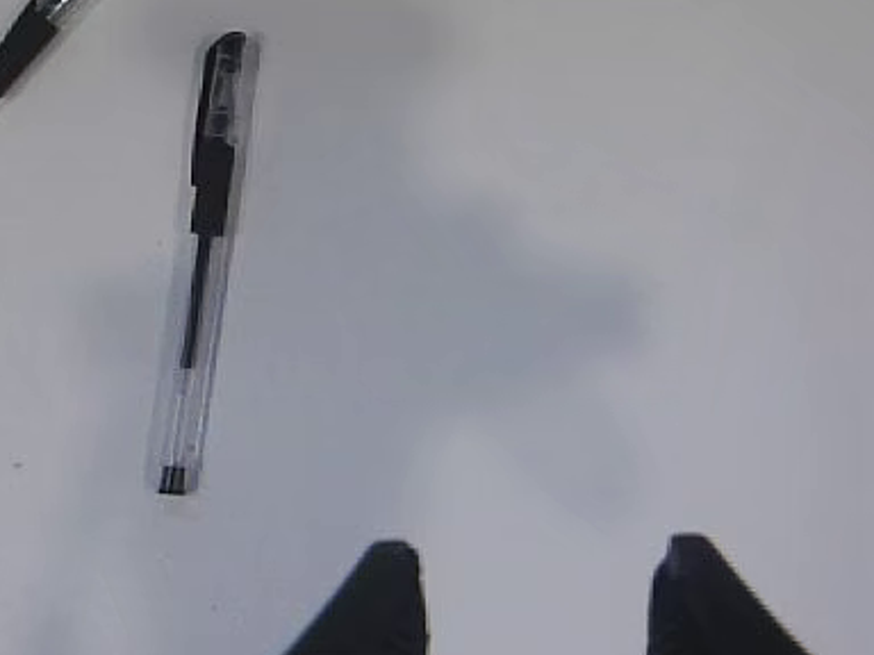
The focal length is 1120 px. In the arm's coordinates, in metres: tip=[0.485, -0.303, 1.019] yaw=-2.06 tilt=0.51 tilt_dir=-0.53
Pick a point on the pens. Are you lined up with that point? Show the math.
Pens: at (201, 253)
Going straight down, the gripper lands at: (500, 476)
Offset right in the image ≈ -0.094 m
Offset up in the image ≈ 0.071 m
Image right, in the arm's axes = (cos(yaw), sin(yaw)) = (cos(-2.06), sin(-2.06)) = (-0.470, -0.883)
Image up, in the arm's axes = (-sin(yaw), cos(yaw)) = (0.883, -0.470)
Move = offset right × image right + offset up × image up = -0.094 × (-0.470, -0.883) + 0.071 × (0.883, -0.470) = (0.107, 0.050) m
Goal = tip + move = (0.485, -0.303) + (0.107, 0.050) = (0.592, -0.253) m
Distance to move = √(0.107² + 0.050²) = 0.118 m
Lined up (within 0.02 m)? 0.118 ≥ 0.02, so no
